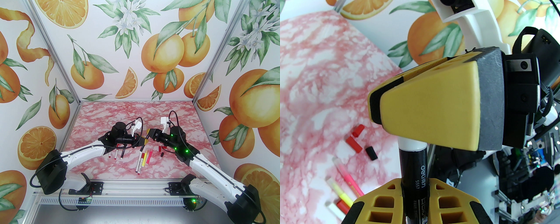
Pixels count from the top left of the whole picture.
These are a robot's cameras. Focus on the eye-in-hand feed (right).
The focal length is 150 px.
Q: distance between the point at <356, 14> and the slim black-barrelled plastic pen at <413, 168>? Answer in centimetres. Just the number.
71.3
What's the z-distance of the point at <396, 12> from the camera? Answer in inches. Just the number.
19.3
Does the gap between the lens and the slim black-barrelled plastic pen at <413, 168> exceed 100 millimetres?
no
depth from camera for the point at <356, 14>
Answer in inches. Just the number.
20.5
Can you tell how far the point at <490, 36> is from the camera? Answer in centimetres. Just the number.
10.2
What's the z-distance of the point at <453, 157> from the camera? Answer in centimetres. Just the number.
39.5
